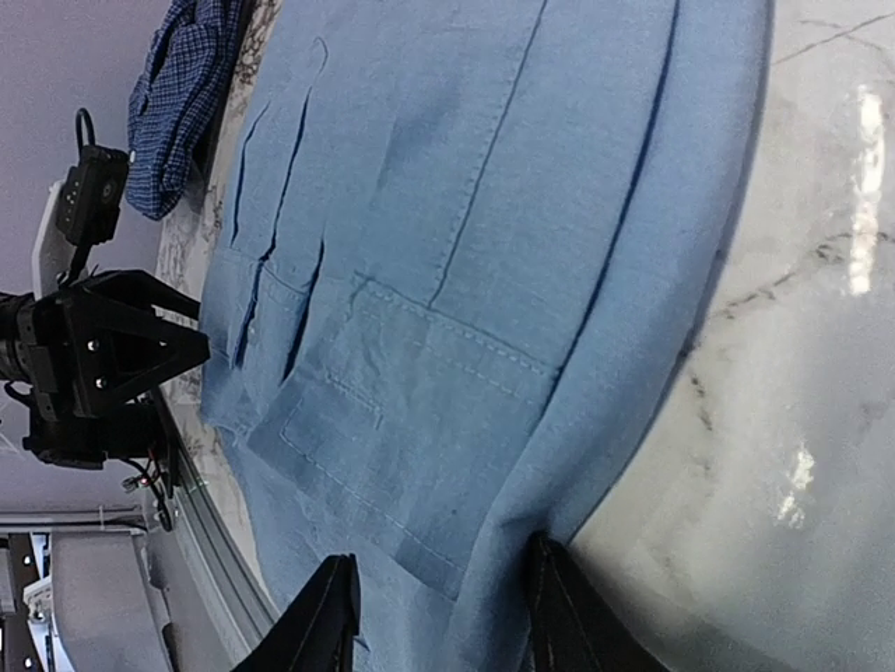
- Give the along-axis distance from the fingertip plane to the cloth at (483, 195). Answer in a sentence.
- The approach-axis offset between the TCP and the cloth at (483, 195) is 4.3 cm.
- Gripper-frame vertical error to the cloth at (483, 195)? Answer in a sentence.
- Measured in the wrist cam image, the cloth at (483, 195)'s vertical distance from the end effector's aim line is 7.0 cm up.
